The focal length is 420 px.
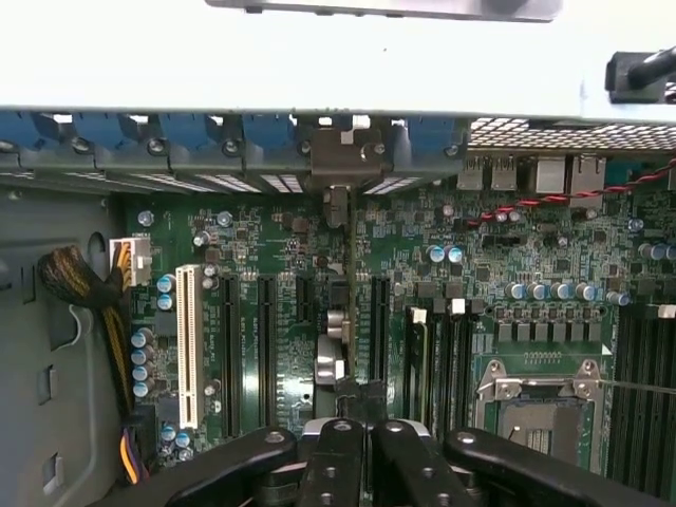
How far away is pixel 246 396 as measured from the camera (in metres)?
0.23

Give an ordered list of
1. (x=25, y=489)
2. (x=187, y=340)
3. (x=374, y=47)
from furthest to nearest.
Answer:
(x=187, y=340)
(x=25, y=489)
(x=374, y=47)

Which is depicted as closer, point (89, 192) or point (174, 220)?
point (89, 192)

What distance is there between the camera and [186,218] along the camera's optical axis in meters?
0.22

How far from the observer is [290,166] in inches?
4.55

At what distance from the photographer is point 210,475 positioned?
84 mm

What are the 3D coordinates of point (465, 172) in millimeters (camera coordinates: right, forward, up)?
(65, 210, 44)

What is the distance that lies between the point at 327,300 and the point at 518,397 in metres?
0.12

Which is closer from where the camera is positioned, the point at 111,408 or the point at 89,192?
the point at 89,192

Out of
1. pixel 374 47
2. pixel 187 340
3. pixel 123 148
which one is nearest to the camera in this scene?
pixel 374 47

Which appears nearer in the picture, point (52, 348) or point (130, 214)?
point (52, 348)

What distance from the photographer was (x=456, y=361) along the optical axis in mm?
233

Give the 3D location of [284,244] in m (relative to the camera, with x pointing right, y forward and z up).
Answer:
(-0.028, 0.225, 0.008)

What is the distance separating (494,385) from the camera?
0.772 feet

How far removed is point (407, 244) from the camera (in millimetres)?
228

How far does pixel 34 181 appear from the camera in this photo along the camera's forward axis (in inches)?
5.68

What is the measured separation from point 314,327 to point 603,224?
0.567 feet

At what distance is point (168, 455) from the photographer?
0.23 meters

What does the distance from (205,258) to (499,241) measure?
0.15 meters

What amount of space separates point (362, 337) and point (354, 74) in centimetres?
17.5

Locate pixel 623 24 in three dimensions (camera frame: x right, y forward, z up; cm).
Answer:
(16.9, 24.3, 13.8)

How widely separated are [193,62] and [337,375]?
121mm
